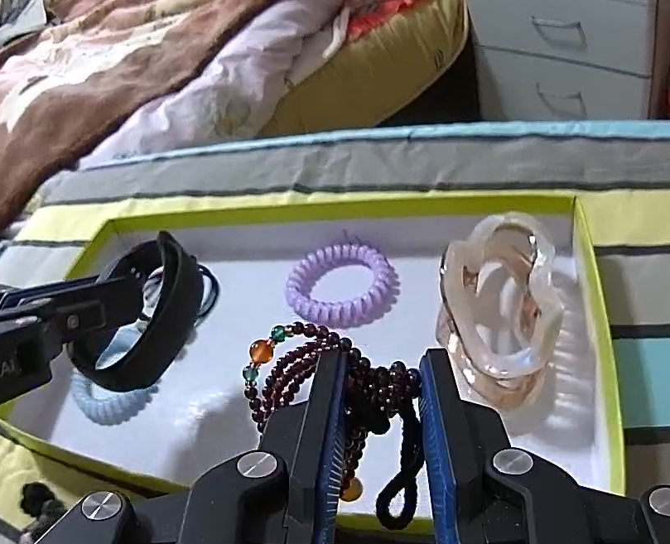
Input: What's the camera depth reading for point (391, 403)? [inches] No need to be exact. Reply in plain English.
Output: Point (391, 403) is at a depth of 5 in.
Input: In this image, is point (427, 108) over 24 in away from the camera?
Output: Yes.
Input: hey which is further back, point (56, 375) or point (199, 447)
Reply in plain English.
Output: Given point (56, 375) and point (199, 447), the farther one from the lens is point (56, 375).
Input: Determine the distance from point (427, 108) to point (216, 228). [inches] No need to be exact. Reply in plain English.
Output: Point (427, 108) and point (216, 228) sit about 38 in from each other.
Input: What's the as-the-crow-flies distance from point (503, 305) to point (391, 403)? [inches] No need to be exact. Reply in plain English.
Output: The distance separating point (503, 305) and point (391, 403) is roughly 5 in.
